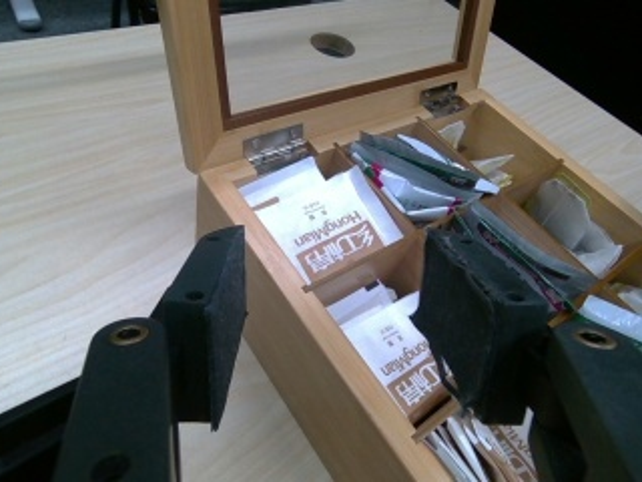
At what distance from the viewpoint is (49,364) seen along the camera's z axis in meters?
0.21

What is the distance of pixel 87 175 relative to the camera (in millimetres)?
285

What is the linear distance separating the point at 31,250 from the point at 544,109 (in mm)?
497

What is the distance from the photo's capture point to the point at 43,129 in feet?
0.98

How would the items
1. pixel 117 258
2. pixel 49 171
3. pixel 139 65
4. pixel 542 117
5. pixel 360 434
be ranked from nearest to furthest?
pixel 360 434
pixel 117 258
pixel 49 171
pixel 139 65
pixel 542 117

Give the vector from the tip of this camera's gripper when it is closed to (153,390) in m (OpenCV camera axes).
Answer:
(-0.026, 0.012, -0.057)

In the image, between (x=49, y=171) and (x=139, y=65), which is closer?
(x=49, y=171)

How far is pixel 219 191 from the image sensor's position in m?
0.20

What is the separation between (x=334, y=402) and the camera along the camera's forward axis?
17.8 centimetres

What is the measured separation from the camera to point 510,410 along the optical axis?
7.9 cm

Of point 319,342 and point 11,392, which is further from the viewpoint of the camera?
point 11,392

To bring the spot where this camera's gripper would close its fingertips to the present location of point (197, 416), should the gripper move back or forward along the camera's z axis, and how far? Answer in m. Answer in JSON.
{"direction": "back", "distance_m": 0.036}

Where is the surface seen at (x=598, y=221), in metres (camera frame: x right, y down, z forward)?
(0.173, -0.012, 0.280)

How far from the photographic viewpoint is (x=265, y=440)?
8.36 inches

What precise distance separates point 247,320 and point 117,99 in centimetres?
22.7

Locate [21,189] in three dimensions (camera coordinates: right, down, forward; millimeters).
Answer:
(-191, -32, 266)

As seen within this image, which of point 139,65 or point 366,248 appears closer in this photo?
point 366,248

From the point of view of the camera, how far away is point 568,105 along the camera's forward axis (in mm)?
499

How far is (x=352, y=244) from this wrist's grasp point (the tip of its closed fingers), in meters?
0.10

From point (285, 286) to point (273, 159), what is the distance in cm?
7.9

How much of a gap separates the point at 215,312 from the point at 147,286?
0.19 meters

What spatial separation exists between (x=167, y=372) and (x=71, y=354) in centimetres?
18.9

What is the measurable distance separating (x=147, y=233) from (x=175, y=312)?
0.695 feet

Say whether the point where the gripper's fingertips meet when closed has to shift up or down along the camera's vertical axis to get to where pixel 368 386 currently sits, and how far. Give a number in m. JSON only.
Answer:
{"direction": "down", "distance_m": 0.047}

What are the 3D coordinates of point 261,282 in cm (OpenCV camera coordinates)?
(-2.7, 1.8, 19.3)

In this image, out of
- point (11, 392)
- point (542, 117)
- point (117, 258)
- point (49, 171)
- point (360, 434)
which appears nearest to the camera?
point (360, 434)

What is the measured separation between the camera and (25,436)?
2.40 inches
